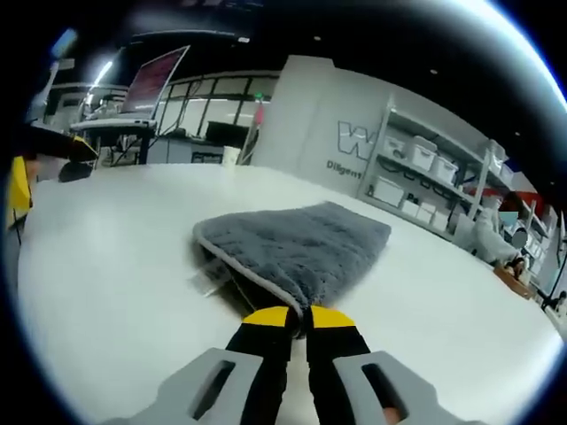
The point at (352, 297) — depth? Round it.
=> Its depth is about 19 centimeters.
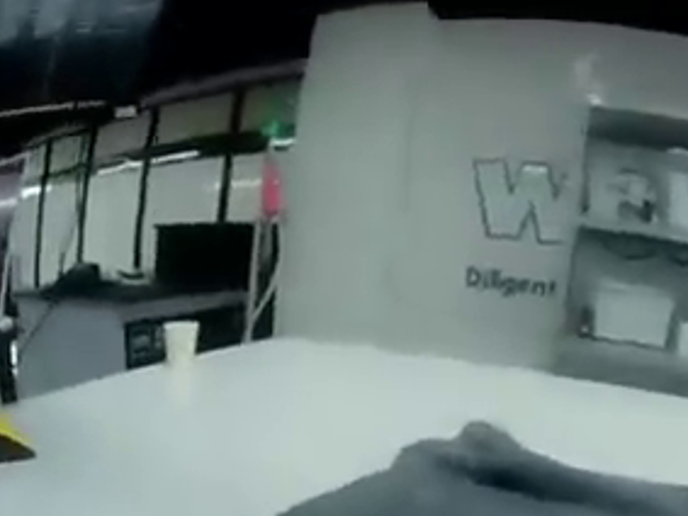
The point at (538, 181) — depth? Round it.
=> Its depth is about 271 centimeters.
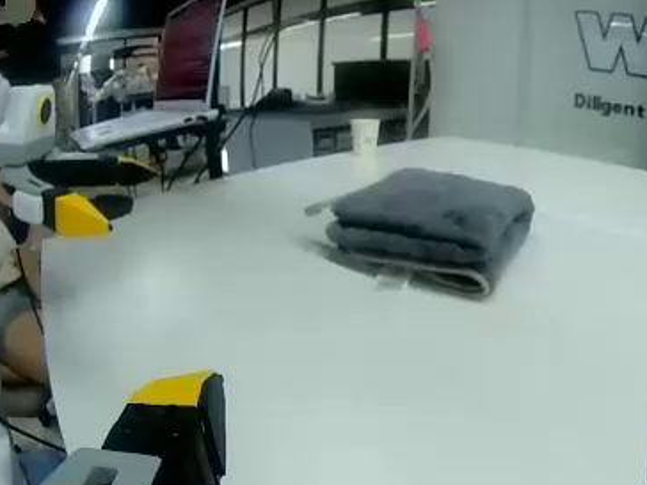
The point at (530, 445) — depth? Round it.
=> Its depth is about 16 centimeters.
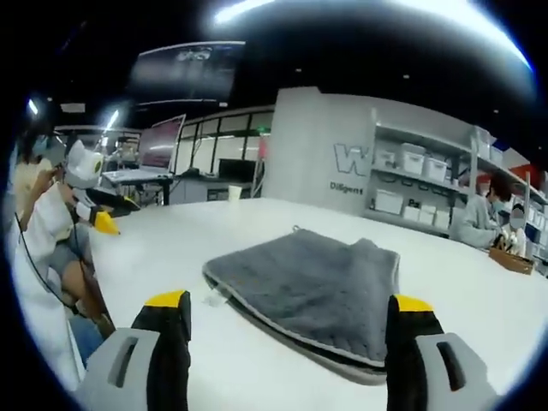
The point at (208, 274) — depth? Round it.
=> Its depth is about 26 centimeters.
